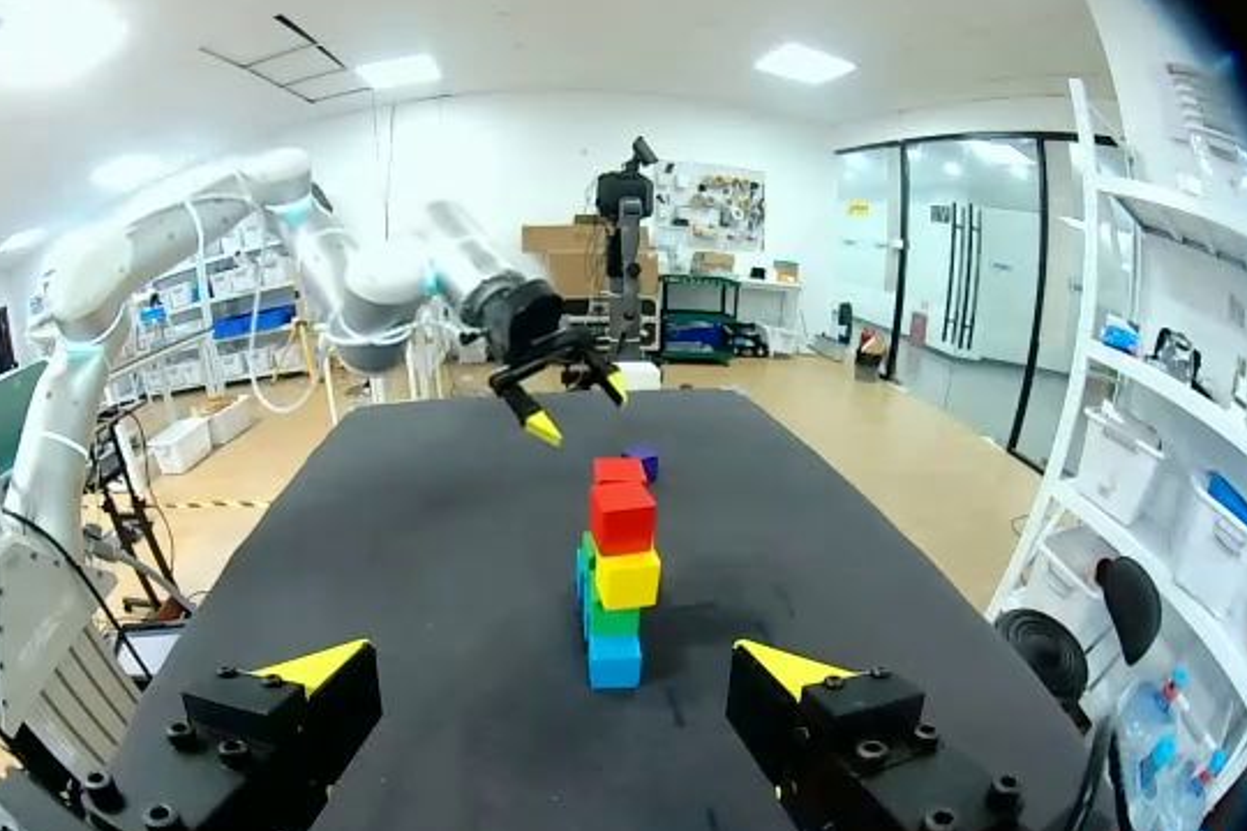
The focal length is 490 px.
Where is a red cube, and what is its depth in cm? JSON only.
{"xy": [626, 511], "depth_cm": 25.5}
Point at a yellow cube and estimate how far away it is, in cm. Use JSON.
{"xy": [626, 580], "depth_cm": 26.3}
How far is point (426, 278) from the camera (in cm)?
53.1
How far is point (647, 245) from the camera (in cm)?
380.4
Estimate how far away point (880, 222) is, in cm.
349.5
